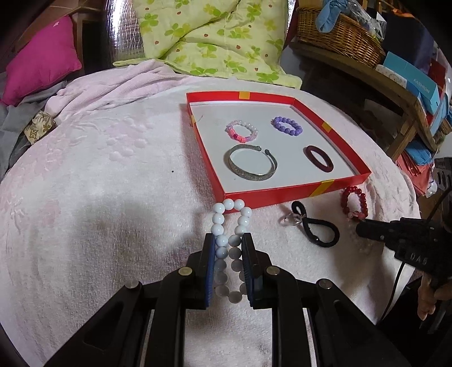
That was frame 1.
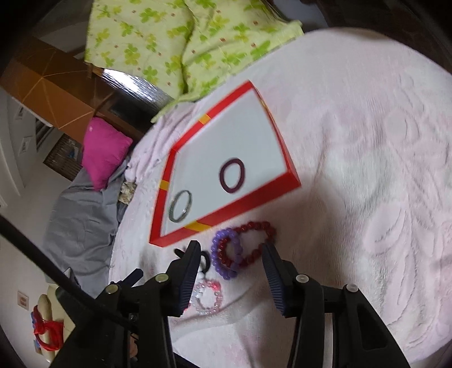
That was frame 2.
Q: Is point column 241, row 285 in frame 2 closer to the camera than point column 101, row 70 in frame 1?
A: yep
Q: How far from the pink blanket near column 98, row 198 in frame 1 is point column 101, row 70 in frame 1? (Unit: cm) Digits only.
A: 92.0
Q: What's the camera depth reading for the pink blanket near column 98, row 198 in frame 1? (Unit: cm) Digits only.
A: 15.9
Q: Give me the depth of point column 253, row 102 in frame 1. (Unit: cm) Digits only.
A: 34.4
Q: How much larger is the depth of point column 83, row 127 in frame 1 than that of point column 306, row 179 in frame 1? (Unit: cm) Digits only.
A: 4.6
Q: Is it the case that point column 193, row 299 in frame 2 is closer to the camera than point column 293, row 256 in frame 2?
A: nope
